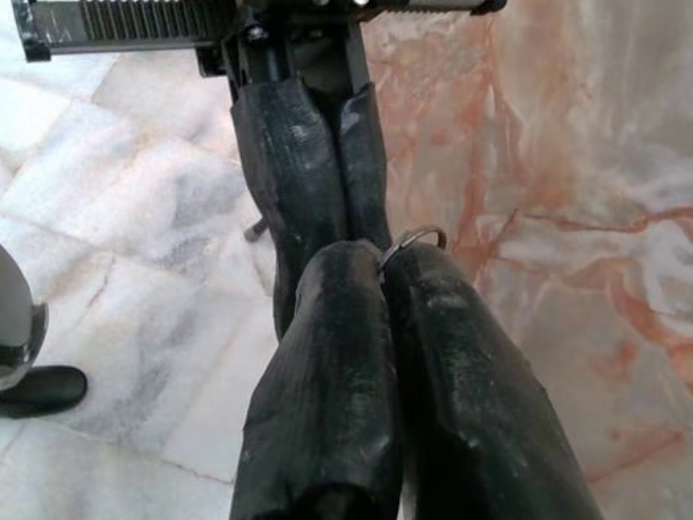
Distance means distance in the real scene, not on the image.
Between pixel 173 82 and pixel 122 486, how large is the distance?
2.502 ft

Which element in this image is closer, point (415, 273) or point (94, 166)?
point (415, 273)

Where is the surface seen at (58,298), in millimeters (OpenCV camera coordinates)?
(-452, 60, 846)

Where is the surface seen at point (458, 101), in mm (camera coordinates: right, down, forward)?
(115, -164, 536)

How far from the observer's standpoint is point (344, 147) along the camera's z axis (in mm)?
130

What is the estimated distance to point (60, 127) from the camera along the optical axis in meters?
0.972

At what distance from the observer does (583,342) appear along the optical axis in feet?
1.534

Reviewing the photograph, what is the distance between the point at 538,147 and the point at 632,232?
111 mm

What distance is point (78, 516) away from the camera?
0.733 meters

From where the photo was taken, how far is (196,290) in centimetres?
92.1

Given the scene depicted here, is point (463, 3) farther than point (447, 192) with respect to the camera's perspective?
No

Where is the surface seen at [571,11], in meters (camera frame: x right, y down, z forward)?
(0.181, -0.200, 0.410)

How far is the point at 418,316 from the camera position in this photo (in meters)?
0.070

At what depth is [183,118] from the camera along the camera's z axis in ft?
3.487

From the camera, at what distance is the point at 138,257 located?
3.000 feet

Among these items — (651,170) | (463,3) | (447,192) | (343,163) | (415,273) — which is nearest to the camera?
(415,273)

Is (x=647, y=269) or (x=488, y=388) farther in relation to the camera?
(x=647, y=269)

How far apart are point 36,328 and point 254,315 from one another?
0.460 m

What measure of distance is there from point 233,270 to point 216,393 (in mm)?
219

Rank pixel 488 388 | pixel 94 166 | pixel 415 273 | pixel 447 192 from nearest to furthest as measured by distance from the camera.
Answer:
pixel 488 388 → pixel 415 273 → pixel 447 192 → pixel 94 166

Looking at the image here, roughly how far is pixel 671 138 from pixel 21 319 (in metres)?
0.523

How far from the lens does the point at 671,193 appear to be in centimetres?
37.7

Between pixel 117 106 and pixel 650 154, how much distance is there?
955 mm
